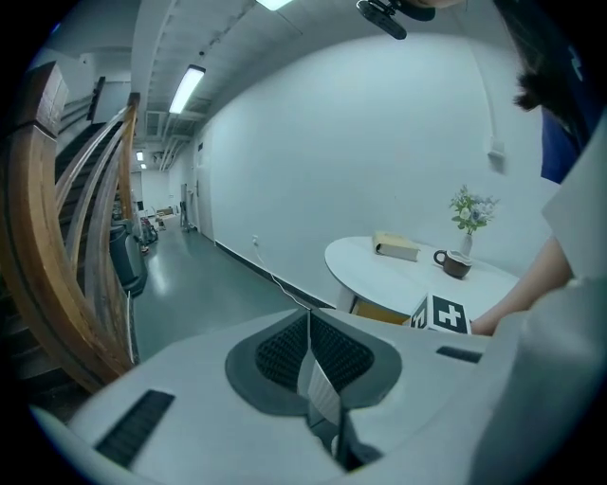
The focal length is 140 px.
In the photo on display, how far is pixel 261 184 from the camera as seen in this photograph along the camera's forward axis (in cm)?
123.7

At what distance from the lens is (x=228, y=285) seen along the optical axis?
1.30m

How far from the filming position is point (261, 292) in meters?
1.29

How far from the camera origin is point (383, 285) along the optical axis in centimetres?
31.2

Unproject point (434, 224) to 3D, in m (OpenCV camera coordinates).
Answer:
(0.663, -0.088, 0.587)

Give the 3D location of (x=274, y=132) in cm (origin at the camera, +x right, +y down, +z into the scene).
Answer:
(-26.4, -92.2, 102.1)

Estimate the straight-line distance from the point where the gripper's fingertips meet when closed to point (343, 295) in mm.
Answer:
418

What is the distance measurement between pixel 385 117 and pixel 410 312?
3.034ft

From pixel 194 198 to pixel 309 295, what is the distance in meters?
3.02

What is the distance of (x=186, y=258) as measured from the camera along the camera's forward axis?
1.67 meters

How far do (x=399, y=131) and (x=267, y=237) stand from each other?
50.33 inches

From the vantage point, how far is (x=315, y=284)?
1139 mm

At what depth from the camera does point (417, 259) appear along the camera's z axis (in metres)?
0.46

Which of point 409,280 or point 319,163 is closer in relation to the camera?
point 409,280

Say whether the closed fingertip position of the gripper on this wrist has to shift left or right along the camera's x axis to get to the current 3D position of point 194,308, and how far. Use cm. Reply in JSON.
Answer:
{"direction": "left", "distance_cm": 93.6}

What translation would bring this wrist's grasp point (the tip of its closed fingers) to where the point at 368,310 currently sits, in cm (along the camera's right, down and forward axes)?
(19.3, 17.0, 30.4)

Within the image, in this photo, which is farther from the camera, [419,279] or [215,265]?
[215,265]

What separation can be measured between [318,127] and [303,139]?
0.460 ft

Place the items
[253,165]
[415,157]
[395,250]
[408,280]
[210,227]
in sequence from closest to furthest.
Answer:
[408,280] < [395,250] < [415,157] < [253,165] < [210,227]

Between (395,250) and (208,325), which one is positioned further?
(208,325)

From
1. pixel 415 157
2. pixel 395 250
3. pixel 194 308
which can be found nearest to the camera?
pixel 395 250

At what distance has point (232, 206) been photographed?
161.4 cm

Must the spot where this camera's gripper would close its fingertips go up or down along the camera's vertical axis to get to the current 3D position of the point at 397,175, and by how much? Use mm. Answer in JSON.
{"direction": "up", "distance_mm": 400}

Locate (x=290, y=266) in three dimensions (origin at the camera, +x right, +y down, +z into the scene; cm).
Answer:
(-13.5, 22.8, 125.2)

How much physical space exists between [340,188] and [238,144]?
1315mm

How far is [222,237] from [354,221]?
1.91 meters

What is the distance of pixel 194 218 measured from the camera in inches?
105.87
